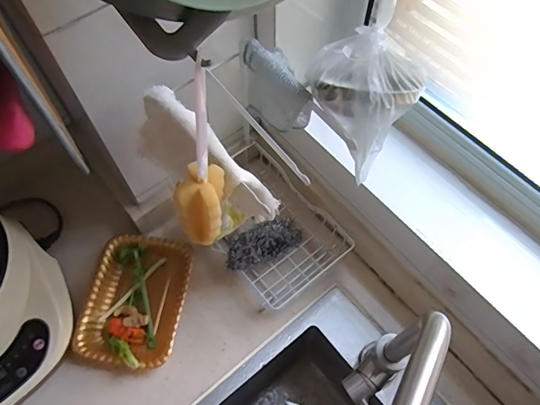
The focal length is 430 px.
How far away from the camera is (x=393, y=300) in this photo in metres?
0.656

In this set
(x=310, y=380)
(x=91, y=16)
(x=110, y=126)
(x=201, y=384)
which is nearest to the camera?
(x=91, y=16)

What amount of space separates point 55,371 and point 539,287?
64.8 cm

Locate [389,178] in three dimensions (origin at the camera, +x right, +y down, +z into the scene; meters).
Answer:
(0.157, -0.032, 0.568)

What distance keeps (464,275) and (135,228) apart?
498mm

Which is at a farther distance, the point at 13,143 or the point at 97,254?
the point at 97,254

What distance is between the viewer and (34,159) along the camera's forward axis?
765mm

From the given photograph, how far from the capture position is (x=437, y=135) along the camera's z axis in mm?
590

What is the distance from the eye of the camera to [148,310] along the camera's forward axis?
648mm

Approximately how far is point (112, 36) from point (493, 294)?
52.6 centimetres

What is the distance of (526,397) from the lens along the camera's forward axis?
56.5 centimetres

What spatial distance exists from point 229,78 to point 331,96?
0.636ft

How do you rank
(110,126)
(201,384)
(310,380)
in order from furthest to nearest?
(310,380), (201,384), (110,126)

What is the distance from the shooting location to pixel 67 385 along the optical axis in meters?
0.609

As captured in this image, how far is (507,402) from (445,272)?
20.5cm

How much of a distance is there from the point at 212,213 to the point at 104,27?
0.223 m

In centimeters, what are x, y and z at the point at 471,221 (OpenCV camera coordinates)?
(26.4, 2.4, 56.4)

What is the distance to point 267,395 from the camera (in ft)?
2.528

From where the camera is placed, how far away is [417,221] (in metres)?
0.563

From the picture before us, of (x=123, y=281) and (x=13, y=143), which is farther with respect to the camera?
(x=123, y=281)

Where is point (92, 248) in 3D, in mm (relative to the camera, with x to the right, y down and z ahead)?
(-284, 74, 694)

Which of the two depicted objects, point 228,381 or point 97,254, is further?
point 97,254

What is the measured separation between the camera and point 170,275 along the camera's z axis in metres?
0.679
